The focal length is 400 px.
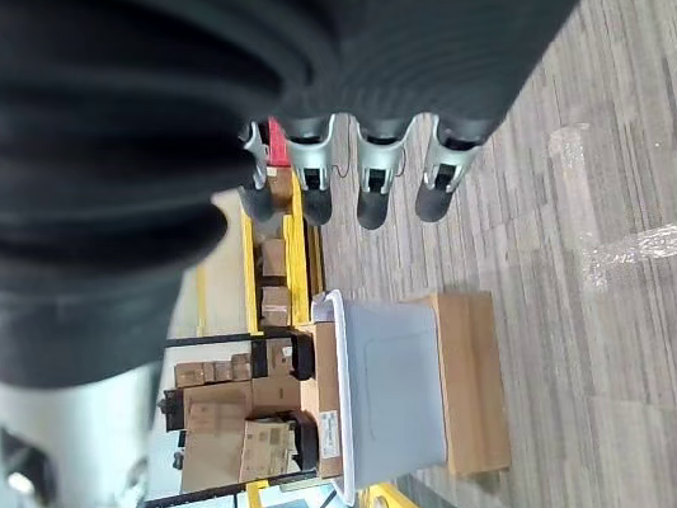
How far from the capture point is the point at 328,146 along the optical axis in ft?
0.481

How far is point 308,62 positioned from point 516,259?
111.3 cm

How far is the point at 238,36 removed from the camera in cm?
6.5

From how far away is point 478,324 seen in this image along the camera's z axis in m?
1.156

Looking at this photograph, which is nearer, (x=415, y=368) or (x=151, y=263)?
(x=151, y=263)

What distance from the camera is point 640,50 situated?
30.58 inches

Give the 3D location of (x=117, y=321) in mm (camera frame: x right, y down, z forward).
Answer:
(-40, 12, 70)

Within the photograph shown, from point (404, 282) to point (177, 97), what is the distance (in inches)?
65.78

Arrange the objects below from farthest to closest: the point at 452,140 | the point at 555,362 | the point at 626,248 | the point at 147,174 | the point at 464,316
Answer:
1. the point at 464,316
2. the point at 555,362
3. the point at 626,248
4. the point at 452,140
5. the point at 147,174

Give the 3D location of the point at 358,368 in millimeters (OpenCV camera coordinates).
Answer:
(53, 305, 1035)

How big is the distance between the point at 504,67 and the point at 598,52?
97.5cm

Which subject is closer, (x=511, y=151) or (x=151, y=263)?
(x=151, y=263)

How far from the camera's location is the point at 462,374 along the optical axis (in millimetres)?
1119

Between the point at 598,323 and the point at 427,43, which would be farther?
the point at 598,323

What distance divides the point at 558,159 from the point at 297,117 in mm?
1004

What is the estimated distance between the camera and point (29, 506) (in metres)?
0.085

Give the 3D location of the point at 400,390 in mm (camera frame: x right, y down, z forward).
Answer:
(169, 373, 1070)

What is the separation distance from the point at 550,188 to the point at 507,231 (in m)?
0.170

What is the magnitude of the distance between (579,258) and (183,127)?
100.6cm

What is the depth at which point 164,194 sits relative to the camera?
0.219 ft

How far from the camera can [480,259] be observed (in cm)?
122.3

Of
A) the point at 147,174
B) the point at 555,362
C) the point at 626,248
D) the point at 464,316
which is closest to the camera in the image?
the point at 147,174

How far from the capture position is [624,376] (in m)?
0.811
